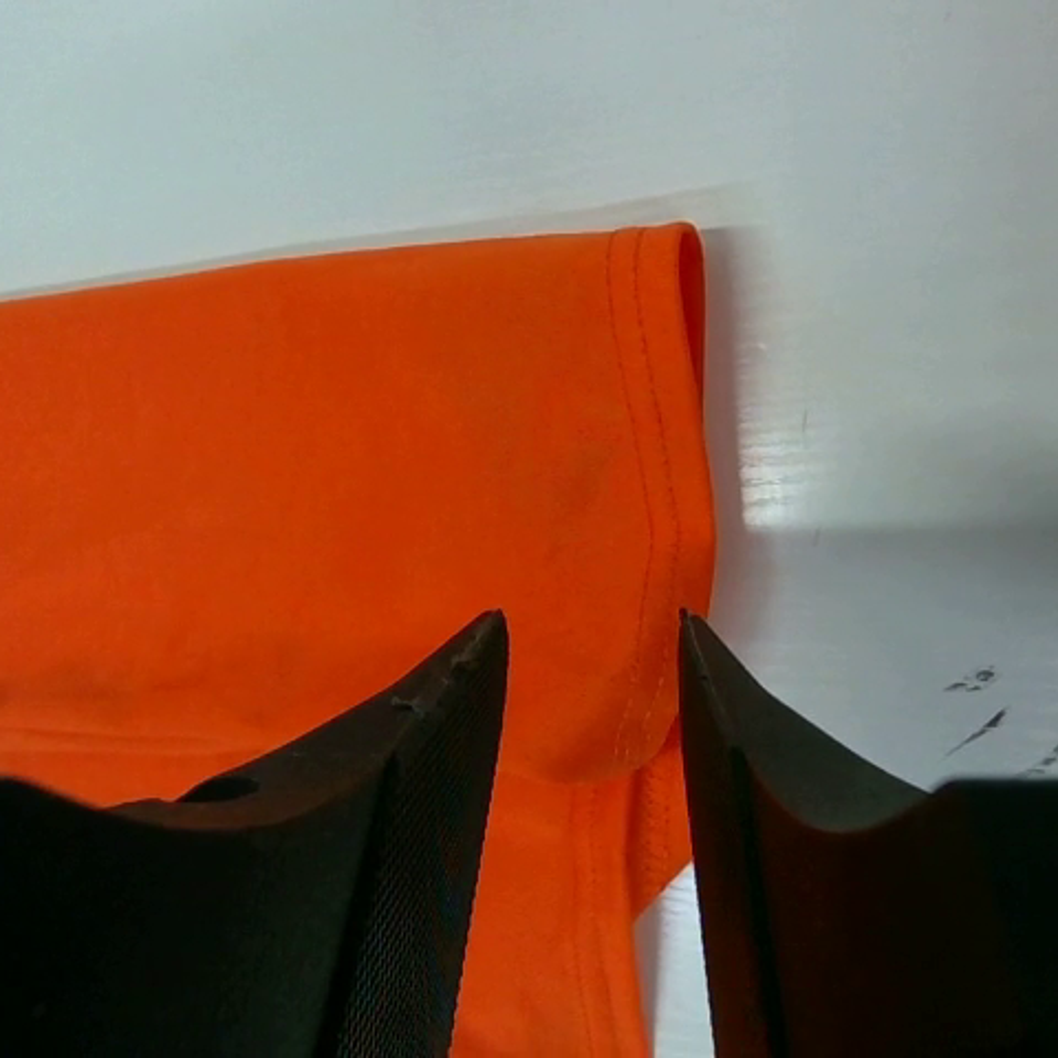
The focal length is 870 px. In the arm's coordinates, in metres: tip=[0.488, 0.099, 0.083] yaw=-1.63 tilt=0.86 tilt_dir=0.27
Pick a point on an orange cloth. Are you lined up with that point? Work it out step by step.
Orange cloth: pixel (203, 501)
Spot straight below the gripper: (683, 589)
Offset right in the image ≈ -0.145 m
Offset up in the image ≈ 0.018 m
Image right, in the arm's axes = (cos(yaw), sin(yaw)) = (cos(-1.63), sin(-1.63)) = (-0.059, -0.998)
Image up, in the arm's axes = (-sin(yaw), cos(yaw)) = (0.998, -0.059)
Move = offset right × image right + offset up × image up = -0.145 × (-0.059, -0.998) + 0.018 × (0.998, -0.059) = (0.027, 0.144) m
Goal = tip + move = (0.488, 0.099) + (0.027, 0.144) = (0.515, 0.243) m
Length of the move = √(0.027² + 0.144²) = 0.147 m
Lined up (within 0.02 m)? 0.147 ≥ 0.02, so no
